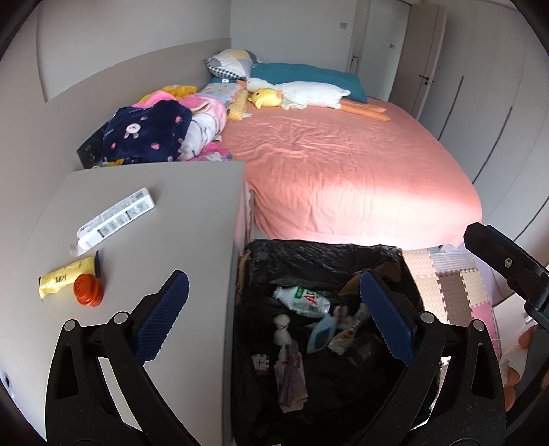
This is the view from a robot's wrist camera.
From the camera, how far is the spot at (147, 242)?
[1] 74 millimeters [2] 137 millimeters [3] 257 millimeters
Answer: [3]
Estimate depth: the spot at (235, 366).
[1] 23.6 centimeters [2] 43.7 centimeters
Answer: [1]
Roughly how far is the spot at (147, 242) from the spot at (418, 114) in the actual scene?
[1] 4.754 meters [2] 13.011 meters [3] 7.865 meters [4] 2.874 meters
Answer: [4]
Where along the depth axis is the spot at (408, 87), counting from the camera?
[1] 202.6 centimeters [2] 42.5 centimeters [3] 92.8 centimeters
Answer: [1]
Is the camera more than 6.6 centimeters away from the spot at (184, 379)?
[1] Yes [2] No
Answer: [1]
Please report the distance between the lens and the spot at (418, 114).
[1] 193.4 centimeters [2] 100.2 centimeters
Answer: [1]
